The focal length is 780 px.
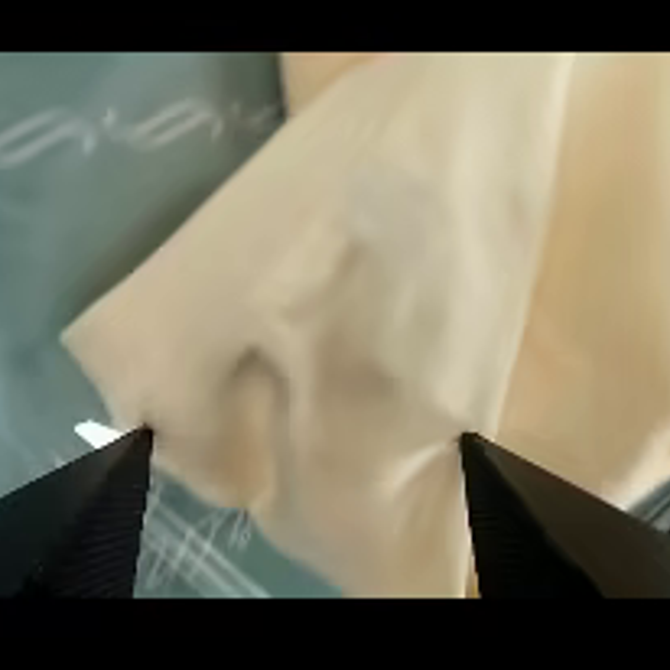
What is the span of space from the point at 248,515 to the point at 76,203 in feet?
0.393

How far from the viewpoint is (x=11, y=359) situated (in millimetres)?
176

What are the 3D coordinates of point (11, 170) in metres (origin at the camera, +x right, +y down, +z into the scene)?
(-0.068, -0.035, 0.163)

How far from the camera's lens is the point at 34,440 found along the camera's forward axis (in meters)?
0.186

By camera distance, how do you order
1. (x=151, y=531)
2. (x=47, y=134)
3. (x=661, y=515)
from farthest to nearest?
(x=661, y=515) → (x=151, y=531) → (x=47, y=134)

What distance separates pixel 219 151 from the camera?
0.200m

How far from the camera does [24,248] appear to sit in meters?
0.170

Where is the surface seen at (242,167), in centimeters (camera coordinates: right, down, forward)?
(-2.5, -4.4, 20.6)

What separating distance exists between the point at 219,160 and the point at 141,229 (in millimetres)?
28

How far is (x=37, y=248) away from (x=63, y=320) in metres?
0.019

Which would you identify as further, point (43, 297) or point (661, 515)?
point (661, 515)

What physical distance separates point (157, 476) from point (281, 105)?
0.108 meters

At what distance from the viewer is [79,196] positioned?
176 mm

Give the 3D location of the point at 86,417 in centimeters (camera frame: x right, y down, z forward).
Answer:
(-6.3, 2.1, 19.5)

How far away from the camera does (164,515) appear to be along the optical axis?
0.224m

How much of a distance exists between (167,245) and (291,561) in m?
0.131

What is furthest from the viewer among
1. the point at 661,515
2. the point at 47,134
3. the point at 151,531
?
the point at 661,515

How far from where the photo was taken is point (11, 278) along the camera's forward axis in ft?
0.559

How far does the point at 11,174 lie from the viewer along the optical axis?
16.4 centimetres

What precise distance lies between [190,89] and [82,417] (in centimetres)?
8.5

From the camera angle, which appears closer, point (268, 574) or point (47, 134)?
point (47, 134)

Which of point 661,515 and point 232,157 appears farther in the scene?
point 661,515

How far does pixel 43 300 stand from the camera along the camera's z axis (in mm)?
177
